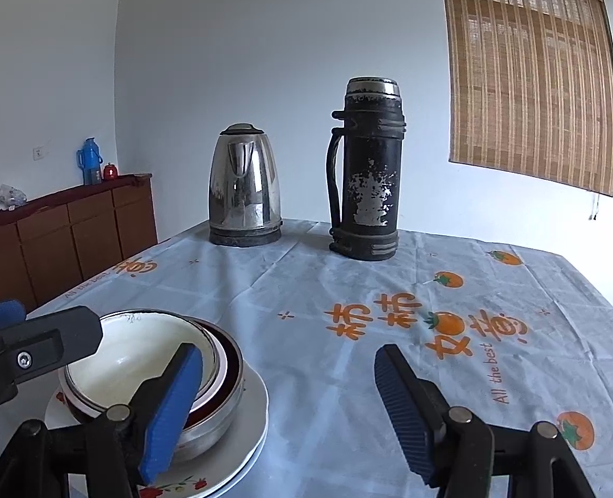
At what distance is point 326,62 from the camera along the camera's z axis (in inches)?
65.25

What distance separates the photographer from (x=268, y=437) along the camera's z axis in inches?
8.78

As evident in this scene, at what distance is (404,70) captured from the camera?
5.077 feet

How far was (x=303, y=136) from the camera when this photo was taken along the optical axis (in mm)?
1857

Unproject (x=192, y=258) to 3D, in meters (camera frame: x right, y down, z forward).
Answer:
(-0.211, 0.016, 0.575)

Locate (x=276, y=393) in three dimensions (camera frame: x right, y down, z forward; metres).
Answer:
(-0.026, 0.131, 0.272)

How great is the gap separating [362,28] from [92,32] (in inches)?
85.53

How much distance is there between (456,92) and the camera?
4.998 ft

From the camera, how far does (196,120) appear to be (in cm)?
204.8

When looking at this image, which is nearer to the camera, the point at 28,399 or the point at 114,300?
the point at 28,399

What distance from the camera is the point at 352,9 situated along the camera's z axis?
1492mm

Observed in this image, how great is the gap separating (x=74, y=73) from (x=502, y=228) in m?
3.224

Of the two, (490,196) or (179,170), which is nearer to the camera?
(490,196)

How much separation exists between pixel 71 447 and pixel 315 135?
6.305 ft

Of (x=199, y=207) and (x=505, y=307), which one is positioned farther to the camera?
(x=199, y=207)

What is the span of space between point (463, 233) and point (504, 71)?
3.303 feet

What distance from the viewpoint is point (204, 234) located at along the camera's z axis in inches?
28.01

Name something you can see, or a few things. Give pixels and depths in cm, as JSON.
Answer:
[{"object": "brown sideboard", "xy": [47, 239], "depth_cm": 150.3}, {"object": "bowls", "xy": [126, 365], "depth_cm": 20.6}]
